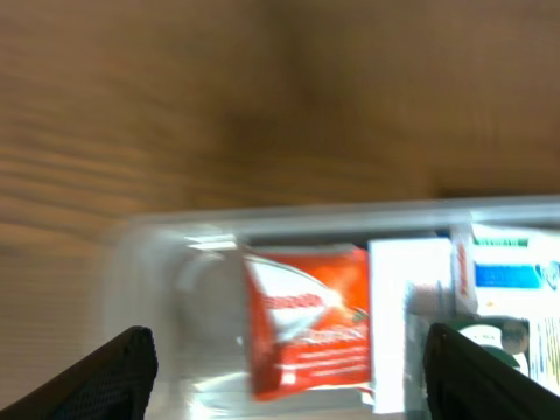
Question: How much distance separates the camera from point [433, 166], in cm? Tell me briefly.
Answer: Estimated at 27.3 cm.

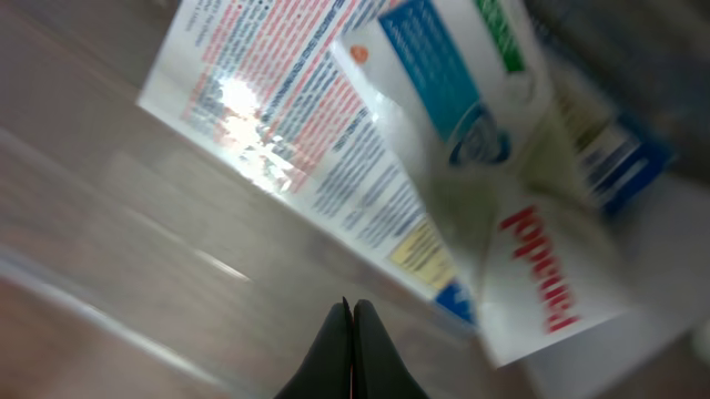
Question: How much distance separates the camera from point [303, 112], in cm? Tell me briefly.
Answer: Estimated at 12.5 cm.

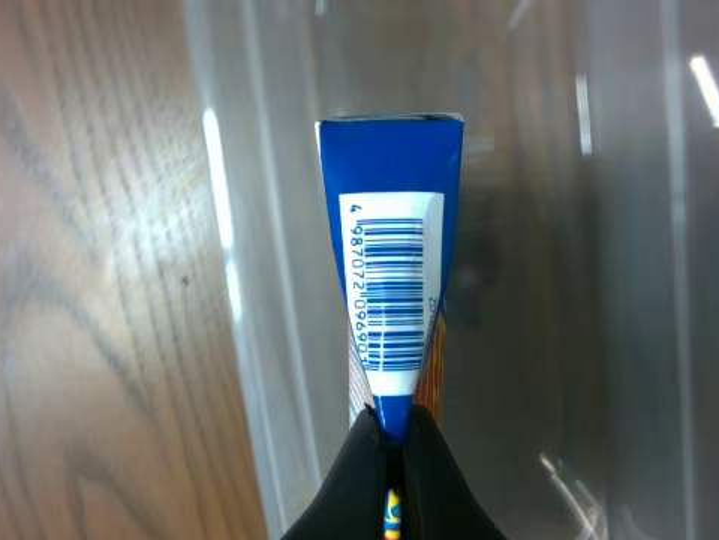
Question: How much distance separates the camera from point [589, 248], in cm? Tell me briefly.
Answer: Estimated at 20.5 cm.

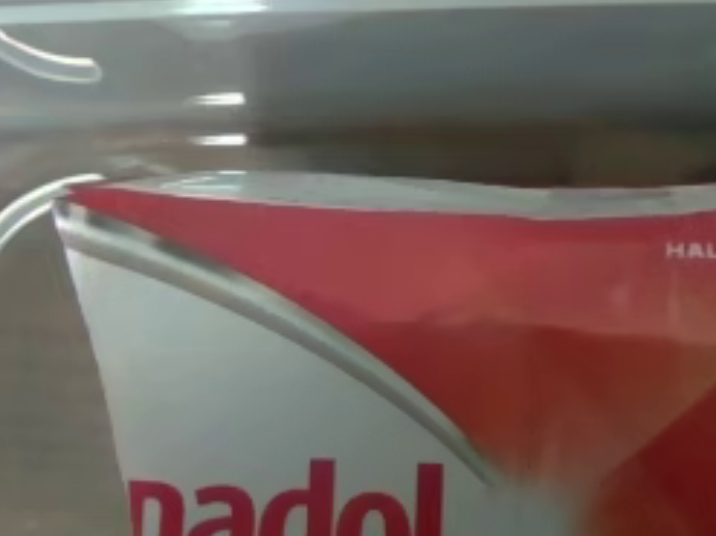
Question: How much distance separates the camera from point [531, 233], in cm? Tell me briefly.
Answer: Estimated at 7.0 cm.

